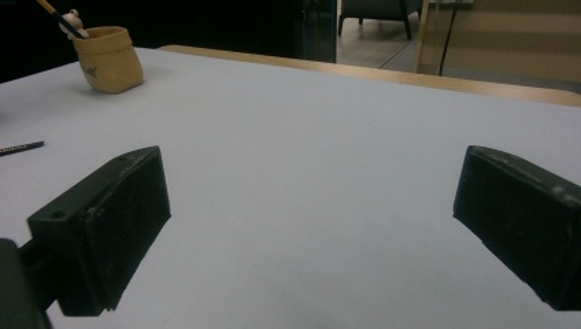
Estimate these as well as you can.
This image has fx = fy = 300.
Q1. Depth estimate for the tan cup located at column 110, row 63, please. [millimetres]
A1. 406 millimetres

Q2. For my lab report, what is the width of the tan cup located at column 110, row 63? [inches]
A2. 2.9 inches

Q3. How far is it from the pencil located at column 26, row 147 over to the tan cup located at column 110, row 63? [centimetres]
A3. 15.6 centimetres

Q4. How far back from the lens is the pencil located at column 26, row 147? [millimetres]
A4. 312 millimetres

